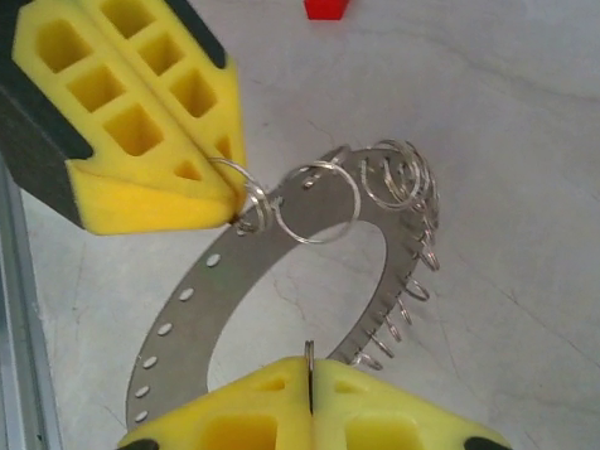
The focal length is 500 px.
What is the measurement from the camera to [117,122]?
0.361 ft

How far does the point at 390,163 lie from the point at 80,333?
0.818ft

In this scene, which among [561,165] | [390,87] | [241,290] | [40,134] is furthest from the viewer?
[390,87]

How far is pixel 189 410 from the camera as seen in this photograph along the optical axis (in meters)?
0.073

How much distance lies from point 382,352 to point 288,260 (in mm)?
84

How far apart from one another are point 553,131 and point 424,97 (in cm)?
9.0

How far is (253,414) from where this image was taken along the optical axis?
0.237 feet

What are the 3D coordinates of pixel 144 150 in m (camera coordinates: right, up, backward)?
(-0.038, 0.018, -0.120)

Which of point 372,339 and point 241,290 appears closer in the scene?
point 241,290

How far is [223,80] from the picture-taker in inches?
4.92

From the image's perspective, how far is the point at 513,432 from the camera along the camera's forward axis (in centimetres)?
23.1

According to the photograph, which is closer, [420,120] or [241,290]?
[241,290]

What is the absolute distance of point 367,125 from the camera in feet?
1.155

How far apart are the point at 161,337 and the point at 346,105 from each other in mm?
273

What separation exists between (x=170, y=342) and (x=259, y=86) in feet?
1.003

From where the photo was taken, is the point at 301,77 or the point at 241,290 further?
the point at 301,77

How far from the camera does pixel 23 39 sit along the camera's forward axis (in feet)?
0.331

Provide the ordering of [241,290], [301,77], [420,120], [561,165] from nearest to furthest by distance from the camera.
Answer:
[241,290], [561,165], [420,120], [301,77]

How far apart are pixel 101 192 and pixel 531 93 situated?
1.013ft

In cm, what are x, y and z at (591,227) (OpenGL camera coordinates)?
(16.1, -0.1, -27.1)

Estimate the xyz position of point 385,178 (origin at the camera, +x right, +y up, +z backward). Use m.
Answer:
(0.028, 0.015, -0.162)

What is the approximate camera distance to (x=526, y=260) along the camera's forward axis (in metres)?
0.271

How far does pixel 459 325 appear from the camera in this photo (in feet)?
0.861
